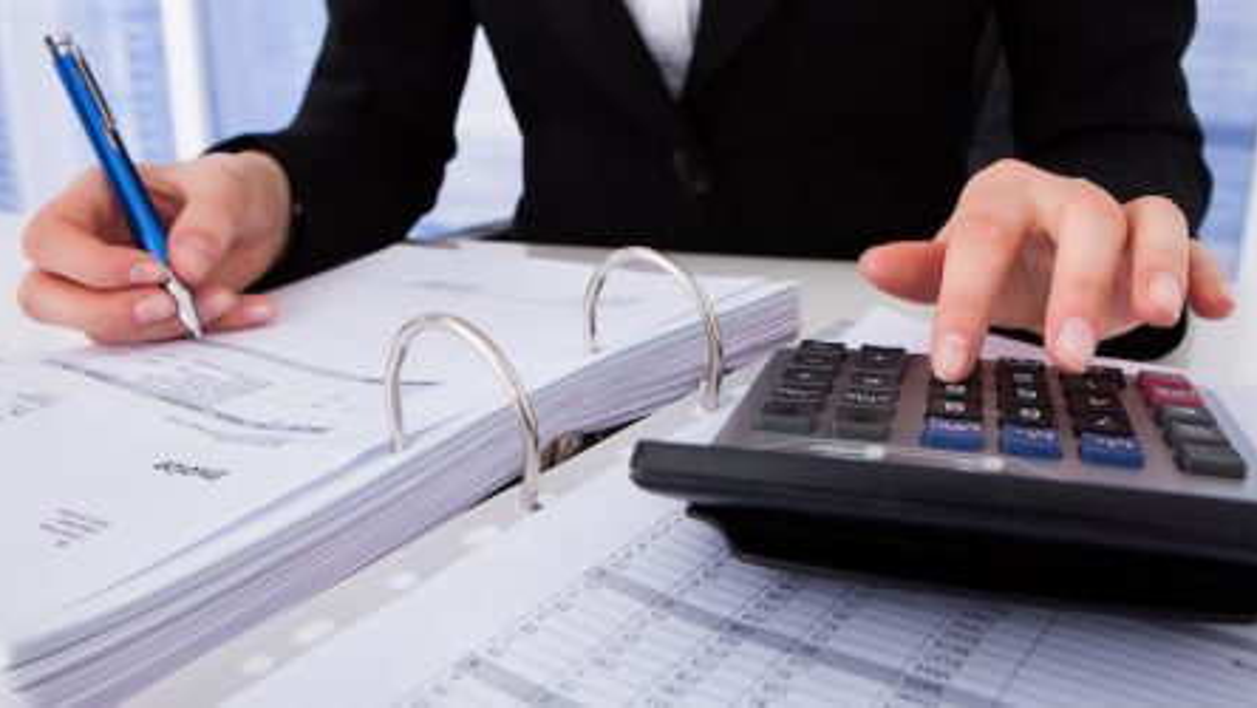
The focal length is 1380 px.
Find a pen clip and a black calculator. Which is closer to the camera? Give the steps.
Pen clip: pixel (83, 75), depth ≈ 47.6 cm
Black calculator: pixel (1012, 488), depth ≈ 24.5 cm
Compare the depths: 24.5 < 47.6
Closer to the camera: black calculator
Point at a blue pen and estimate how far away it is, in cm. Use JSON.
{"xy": [117, 165], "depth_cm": 47.5}
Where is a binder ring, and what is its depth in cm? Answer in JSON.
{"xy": [502, 372], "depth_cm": 32.6}
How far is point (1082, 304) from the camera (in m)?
0.33
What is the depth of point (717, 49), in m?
0.65
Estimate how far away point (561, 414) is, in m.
0.37
